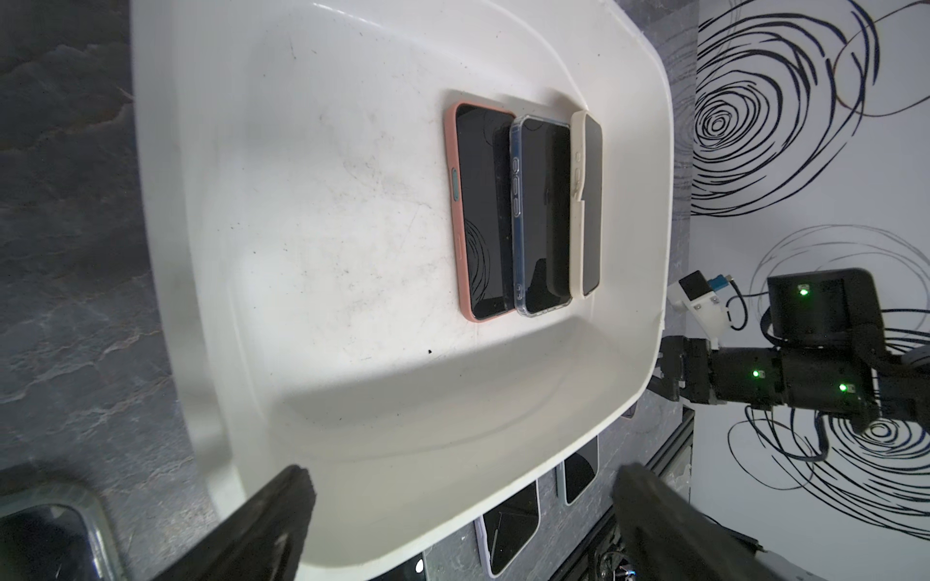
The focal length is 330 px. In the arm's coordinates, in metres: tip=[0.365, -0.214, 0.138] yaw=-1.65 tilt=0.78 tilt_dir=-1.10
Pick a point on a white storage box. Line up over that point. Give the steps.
White storage box: at (326, 226)
Where the gripper would land: (323, 370)
Offset right in the image ~ 0.005 m
Offset up in the image ~ 0.078 m
Image right, in the arm's axes = (cos(yaw), sin(yaw)) = (cos(-1.65), sin(-1.65)) = (-0.079, -0.997)
Image up, in the arm's axes = (-sin(yaw), cos(yaw)) = (0.997, -0.079)
Move = offset right * image right + offset up * image up = 0.005 * (-0.079, -0.997) + 0.078 * (0.997, -0.079) = (0.077, -0.011) m
New position = tip + move = (0.365, -0.214) + (0.077, -0.011) = (0.442, -0.225) m
Length of the move = sqrt(0.077**2 + (-0.011)**2) = 0.078 m
Lined up to begin with (within 0.02 m)? 0.078 >= 0.02, so no
